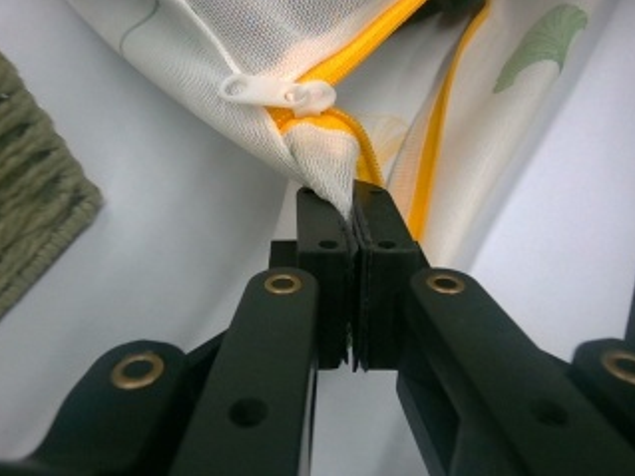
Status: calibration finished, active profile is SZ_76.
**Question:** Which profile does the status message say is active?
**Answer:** The active profile is SZ_76.

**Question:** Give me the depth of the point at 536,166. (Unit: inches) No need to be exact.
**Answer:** 7

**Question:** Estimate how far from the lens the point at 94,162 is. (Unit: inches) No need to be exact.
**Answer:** 6

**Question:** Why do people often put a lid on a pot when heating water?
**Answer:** A lid keeps the heat in, so the water boils sooner.

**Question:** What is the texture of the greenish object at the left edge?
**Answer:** It has a coarse woven texture.

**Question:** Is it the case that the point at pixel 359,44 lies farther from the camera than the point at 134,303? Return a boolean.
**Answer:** false

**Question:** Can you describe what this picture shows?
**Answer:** A black gripper is pinching the corner of a whitish mesh fabric item with a yellow-orange zipper, above a pale surface, with part of a woven green object at the left.

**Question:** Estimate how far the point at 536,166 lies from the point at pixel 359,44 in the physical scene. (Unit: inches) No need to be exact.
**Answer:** 4

